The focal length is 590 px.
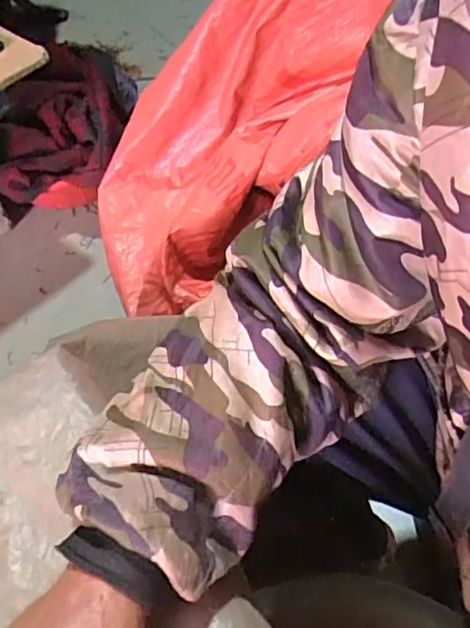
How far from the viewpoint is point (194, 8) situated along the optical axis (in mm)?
1969

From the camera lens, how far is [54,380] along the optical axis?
1.584ft

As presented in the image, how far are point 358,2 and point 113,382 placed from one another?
1.642 feet

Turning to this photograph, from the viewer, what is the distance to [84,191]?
1.234 metres

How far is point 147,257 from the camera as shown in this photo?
83.9cm

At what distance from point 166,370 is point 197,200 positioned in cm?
40.9

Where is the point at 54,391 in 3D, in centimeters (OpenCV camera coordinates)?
(-14.6, 6.2, 47.6)

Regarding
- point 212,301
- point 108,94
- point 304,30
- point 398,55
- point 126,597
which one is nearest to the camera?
point 398,55

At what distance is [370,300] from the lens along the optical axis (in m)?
0.356

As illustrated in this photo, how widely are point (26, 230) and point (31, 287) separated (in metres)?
0.141

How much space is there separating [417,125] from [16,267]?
115.6 centimetres

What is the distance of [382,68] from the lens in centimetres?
28.5

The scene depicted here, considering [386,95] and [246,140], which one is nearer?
[386,95]

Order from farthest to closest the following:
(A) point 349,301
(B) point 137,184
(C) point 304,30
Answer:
(B) point 137,184 > (C) point 304,30 > (A) point 349,301

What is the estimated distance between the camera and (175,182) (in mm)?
865

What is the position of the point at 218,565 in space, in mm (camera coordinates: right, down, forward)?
(-10, 152, 359)

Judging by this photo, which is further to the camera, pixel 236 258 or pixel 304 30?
pixel 304 30

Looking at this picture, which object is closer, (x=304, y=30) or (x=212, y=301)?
(x=212, y=301)

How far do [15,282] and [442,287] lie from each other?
1140mm

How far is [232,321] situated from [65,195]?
960mm

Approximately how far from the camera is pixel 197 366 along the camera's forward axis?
37.7cm

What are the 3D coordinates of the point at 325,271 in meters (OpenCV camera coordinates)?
(0.054, -0.026, 0.355)

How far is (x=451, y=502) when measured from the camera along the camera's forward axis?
38.8 cm
